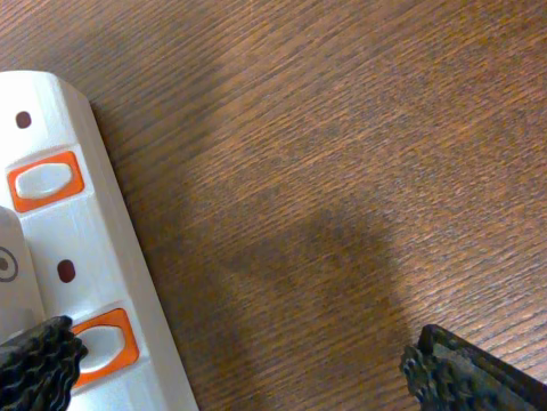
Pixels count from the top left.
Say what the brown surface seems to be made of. The brown surface seems to be made of wood or a wood-look laminate.
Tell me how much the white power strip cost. The photo can't show how much the white power strip cost, so I can't tell.
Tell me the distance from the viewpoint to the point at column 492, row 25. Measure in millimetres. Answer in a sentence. The point at column 492, row 25 sits 123 mm from the camera.
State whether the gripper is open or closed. The gripper is open, with a wide gap between its two dark fingers.
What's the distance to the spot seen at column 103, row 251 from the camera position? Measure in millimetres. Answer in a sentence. The spot seen at column 103, row 251 has a depth from the camera of 106 mm.
